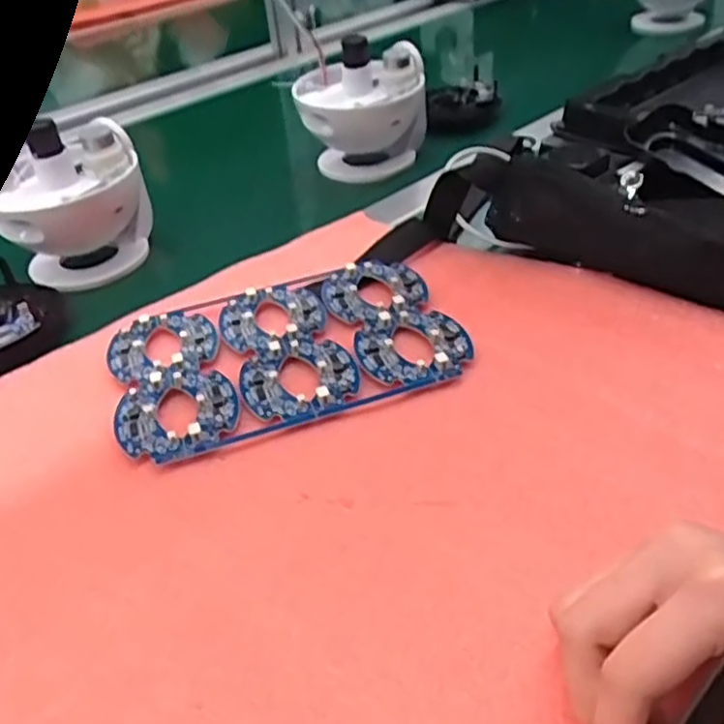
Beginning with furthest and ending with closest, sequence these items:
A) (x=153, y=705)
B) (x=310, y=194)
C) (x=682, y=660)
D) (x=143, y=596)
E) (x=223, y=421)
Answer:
(x=310, y=194) > (x=223, y=421) > (x=143, y=596) > (x=153, y=705) > (x=682, y=660)

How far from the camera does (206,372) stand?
1.365ft

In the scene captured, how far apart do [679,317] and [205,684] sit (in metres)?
0.325

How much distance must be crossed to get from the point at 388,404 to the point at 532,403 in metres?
0.078

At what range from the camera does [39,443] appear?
385mm

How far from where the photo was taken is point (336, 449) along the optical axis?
0.359 metres

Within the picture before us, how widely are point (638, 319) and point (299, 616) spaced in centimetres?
26.4

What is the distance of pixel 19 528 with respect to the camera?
13.39 inches

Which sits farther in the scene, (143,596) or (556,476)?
(556,476)

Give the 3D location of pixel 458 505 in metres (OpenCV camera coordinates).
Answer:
(0.045, 0.067, 0.329)

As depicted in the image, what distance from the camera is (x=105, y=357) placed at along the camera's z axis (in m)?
0.433

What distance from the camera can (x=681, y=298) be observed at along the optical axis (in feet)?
1.418

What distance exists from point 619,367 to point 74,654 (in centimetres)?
30.2

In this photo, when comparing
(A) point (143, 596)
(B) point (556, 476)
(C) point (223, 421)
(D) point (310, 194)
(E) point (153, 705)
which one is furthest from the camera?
(D) point (310, 194)

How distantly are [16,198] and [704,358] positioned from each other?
0.482 m

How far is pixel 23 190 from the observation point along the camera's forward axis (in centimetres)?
53.3

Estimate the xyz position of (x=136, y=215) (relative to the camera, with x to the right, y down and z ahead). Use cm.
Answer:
(-18.4, -12.0, 57.8)

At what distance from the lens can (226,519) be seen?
1.096 ft

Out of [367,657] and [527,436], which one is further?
[527,436]

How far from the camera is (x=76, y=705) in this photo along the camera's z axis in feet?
0.888

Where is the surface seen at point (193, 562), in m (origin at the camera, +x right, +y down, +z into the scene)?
(-0.076, 0.090, 0.316)

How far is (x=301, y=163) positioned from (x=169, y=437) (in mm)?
832

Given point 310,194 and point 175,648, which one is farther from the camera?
point 310,194
